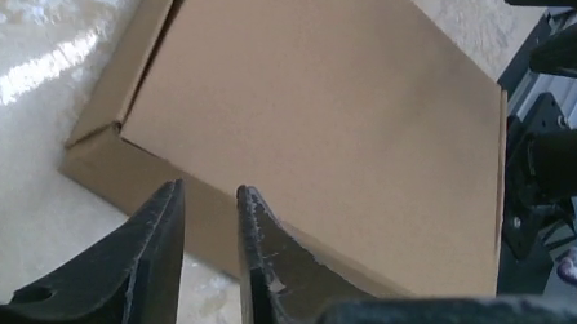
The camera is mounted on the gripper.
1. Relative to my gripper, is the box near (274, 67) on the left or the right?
That's right.
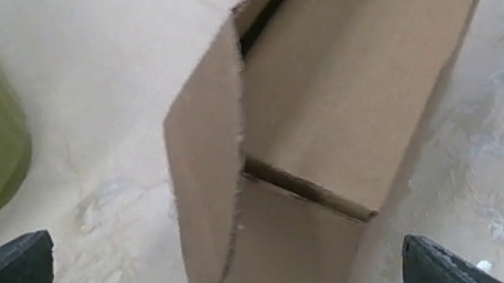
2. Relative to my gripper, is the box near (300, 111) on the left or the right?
That's right.
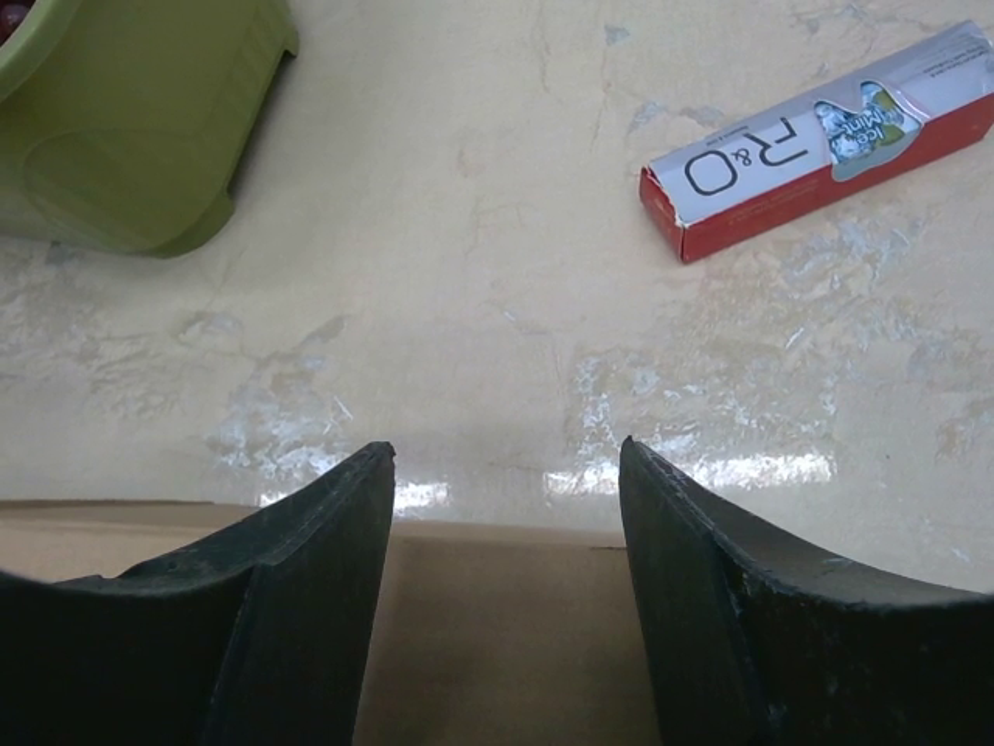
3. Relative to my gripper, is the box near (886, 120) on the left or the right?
That's right.
